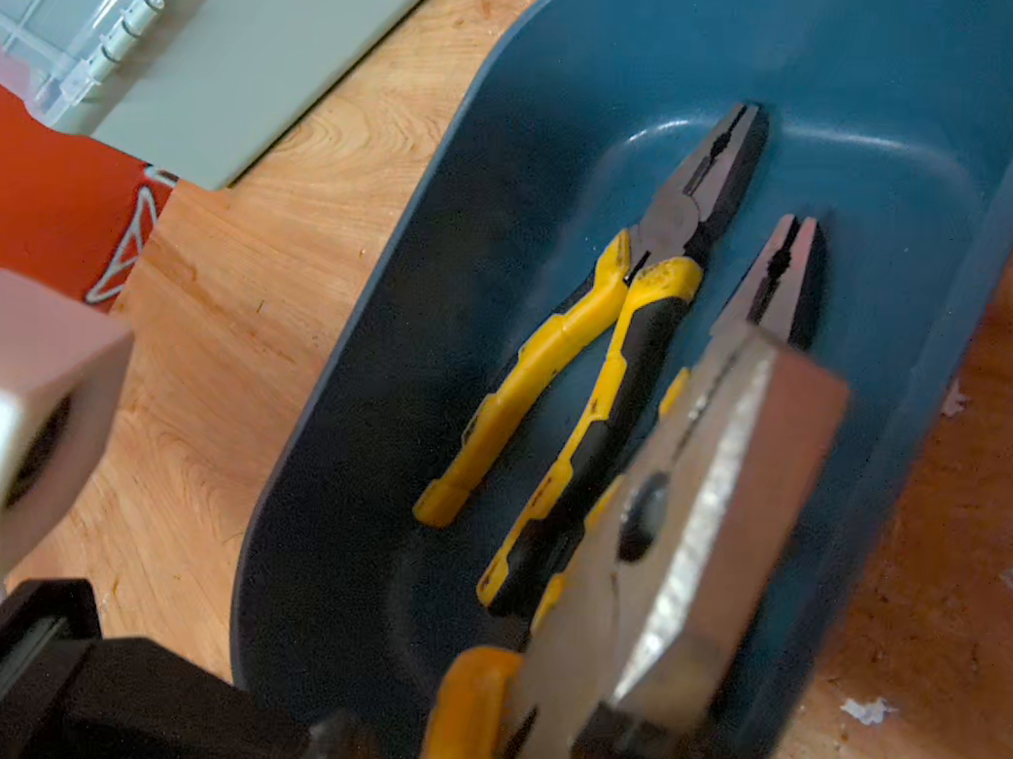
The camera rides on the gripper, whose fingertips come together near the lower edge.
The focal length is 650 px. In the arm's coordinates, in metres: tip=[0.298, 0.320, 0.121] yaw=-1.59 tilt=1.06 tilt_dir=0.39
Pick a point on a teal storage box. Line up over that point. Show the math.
Teal storage box: at (865, 28)
Where the gripper would land: (750, 744)
Gap right in the picture ≈ 0.069 m
Gap up in the picture ≈ 0.159 m
Picture right, in the arm's axes = (cos(yaw), sin(yaw)) = (cos(-1.59), sin(-1.59)) = (-0.019, -1.000)
Picture up, in the arm's axes = (-sin(yaw), cos(yaw)) = (1.000, -0.019)
Move = gap right × picture right + gap up × picture up = 0.069 × (-0.019, -1.000) + 0.159 × (1.000, -0.019) = (0.158, -0.072) m
New position = tip + move = (0.298, 0.320) + (0.158, -0.072) = (0.456, 0.248) m
Distance to move = √(0.158² + (-0.072)²) = 0.174 m
Lined up before the move (within 0.02 m)? 0.174 ≥ 0.02, so no
